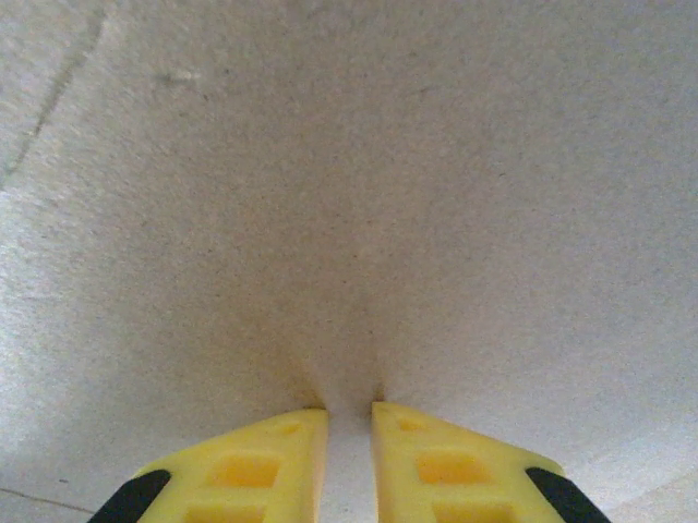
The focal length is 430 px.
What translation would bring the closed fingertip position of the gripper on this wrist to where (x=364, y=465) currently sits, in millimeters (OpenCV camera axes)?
(5, 14, 10)

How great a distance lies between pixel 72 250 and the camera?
59 mm

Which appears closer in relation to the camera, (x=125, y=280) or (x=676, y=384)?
(x=125, y=280)

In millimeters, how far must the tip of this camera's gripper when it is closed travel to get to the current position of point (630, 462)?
91

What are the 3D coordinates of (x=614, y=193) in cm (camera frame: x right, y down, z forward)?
(4.2, -1.1, 6.6)

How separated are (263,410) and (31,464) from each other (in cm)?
4.9

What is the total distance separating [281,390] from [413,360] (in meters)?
0.026

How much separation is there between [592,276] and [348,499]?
82 millimetres

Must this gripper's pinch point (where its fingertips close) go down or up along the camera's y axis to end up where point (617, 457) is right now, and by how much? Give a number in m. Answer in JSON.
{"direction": "down", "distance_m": 0.020}

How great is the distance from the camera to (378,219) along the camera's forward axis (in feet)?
0.207

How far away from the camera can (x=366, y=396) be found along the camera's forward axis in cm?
8.7

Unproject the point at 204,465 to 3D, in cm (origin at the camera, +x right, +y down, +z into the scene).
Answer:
(-2.1, 3.1, 6.5)

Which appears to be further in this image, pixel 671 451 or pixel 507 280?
pixel 671 451

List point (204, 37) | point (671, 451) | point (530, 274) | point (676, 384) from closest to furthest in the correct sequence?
point (204, 37)
point (530, 274)
point (676, 384)
point (671, 451)

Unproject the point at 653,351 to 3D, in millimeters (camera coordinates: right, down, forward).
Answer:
(67, 19, 92)

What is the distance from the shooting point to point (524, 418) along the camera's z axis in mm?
101

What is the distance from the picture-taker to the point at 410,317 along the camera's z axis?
0.076 m

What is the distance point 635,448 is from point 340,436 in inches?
3.39

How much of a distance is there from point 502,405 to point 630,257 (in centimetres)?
4.2

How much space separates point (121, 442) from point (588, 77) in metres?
0.102

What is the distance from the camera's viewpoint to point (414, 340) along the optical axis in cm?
8.0

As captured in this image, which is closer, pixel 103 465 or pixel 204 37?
pixel 204 37

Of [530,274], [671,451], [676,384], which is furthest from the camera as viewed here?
[671,451]

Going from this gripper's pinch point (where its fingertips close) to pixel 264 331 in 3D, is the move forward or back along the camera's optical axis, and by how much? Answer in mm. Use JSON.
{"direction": "back", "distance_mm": 20}

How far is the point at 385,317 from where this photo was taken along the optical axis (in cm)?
7.5

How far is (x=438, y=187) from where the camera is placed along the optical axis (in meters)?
0.061

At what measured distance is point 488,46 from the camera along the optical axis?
5.1cm
